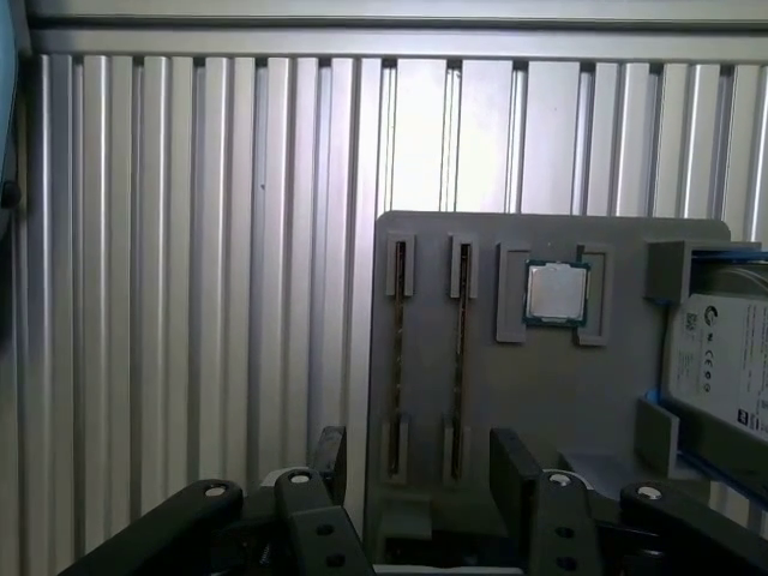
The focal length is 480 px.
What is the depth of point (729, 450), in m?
0.217
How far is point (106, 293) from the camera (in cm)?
30.7
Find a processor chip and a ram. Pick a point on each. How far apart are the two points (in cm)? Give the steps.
Processor chip: at (557, 293), depth ≈ 26.9 cm
Ram: at (462, 348), depth ≈ 28.0 cm
Gap across the image ≈ 6.1 cm
Depth gap = 28.0 - 26.9 = 1.1 cm
Straight-line distance = sqrt(gap across the image^2 + depth gap^2) = sqrt(6.1^2 + 1.1^2) = 6.2 cm
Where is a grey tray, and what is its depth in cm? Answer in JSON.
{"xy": [504, 396], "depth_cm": 28.6}
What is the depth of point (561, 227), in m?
0.277
